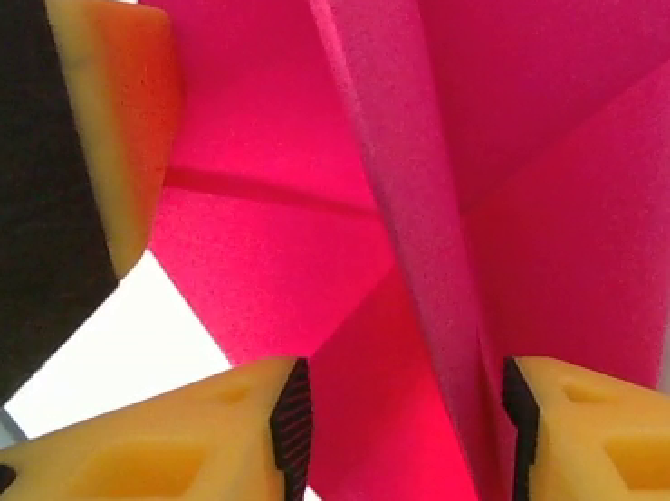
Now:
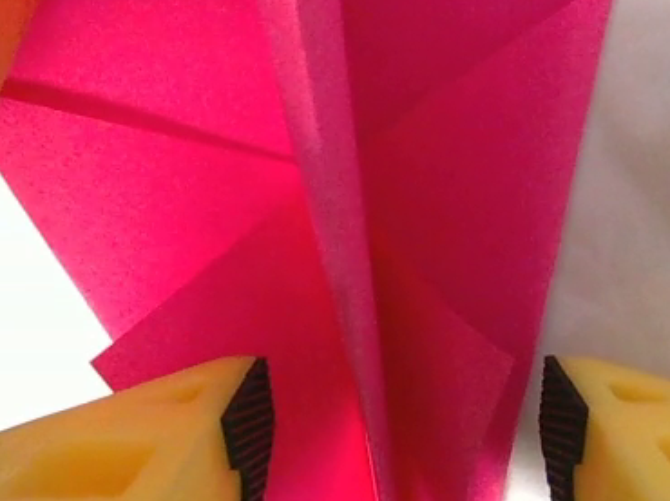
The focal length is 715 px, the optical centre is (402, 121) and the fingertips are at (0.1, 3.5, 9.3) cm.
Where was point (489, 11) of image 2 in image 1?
[593, 73]
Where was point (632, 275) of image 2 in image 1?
out of view
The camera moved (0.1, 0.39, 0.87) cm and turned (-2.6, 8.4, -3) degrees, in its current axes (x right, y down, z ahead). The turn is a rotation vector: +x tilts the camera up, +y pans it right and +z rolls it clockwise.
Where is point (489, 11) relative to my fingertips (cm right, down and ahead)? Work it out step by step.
In image 1: (593, 73)
Lens distortion: small
With the camera's turn undone = (593, 73) rotated by (2.6, -8.4, 3) degrees = (488, 49)
Parallax in y = 49 − 11 = 38 px
Pixels from centre = 49 − 121 = -72 px
Depth = (focal length × move down − pixels from centre × move ahead) / parallax = (715 × 0.39 − (-72) × 0.87) / 38 = (278.85 − (-62.64)) / 38 = 341.49 / 38 = 9.0 cm
Right of the camera = (x − centre x) × depth / focal length = (489 − 402) × 9.0 / 715 = 1.1 cm
Down from the camera = (y − centre y) × depth / focal length = (11 − 121) × 9.0 / 715 = -1.4 cm
From the fingertips = (right, down, depth) − fingertips = (1.1, -1.4, 9.0) − (0.1, 3.5, 9.3) = (1.0, -4.9, -0.3) cm
If I closed now, would that point be between the fingertips? no
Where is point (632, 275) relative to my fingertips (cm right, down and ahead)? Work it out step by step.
In image 1: out of view, so can't triangulate
Depth by eye ≈ 9.2 cm
Right of the camera = (x − centre x) × depth / focal length = (632 − 402) × 9.2 / 715 = 3.0 cm
Down from the camera = (y − centre y) × depth / focal length = (275 − 121) × 9.2 / 715 = 2.0 cm
From the fingertips = (right, down, depth) − fingertips = (3.0, 2.0, 9.2) − (0.1, 3.5, 9.3) = (2.9, -1.5, -0.1) cm
If I closed now, would that point be between the fingertips? maybe
